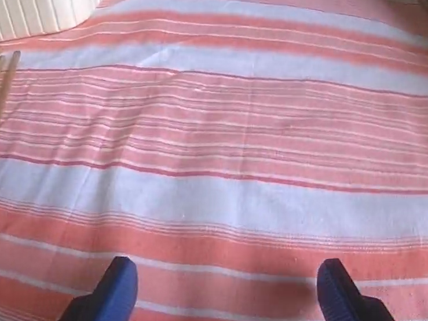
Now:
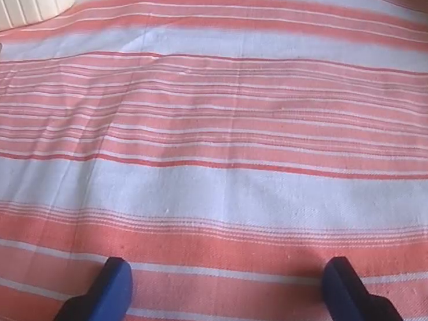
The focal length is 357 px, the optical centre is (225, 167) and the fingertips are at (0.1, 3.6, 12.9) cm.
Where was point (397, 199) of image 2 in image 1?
[395, 212]
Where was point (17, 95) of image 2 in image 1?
[36, 102]
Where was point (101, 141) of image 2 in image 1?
[121, 151]
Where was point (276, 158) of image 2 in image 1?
[285, 172]
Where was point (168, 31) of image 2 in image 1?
[184, 48]
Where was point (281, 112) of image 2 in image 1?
[289, 130]
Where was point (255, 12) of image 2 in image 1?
[265, 33]
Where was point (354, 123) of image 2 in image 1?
[357, 141]
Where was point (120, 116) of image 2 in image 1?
[138, 128]
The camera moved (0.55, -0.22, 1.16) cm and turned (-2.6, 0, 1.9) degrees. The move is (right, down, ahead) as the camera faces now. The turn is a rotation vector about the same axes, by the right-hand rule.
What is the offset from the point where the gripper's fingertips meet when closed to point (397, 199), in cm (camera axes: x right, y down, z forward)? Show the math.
Same point in image 1: (395, 212)
Lens distortion: too large to triangulate
Depth by eye ≈ 13.5 cm
Right of the camera ≈ 7.1 cm
Down from the camera ≈ 1.3 cm
Offset = (right, down, depth) − fingertips = (7.1, 1.3, 13.5) − (0.1, 3.6, 12.9) = (7.0, -2.3, 0.6) cm
Is that point where the fingertips would close? no
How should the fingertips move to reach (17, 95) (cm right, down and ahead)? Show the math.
Same point in image 1: (36, 102)
Lens distortion: too large to triangulate
Depth by eye ≈ 18.5 cm
Right of the camera ≈ -12.5 cm
Down from the camera ≈ -4.3 cm
Offset = (right, down, depth) − fingertips = (-12.5, -4.3, 18.5) − (0.1, 3.6, 12.9) = (-12.6, -7.9, 5.6) cm
Is that point where the fingertips would close? no
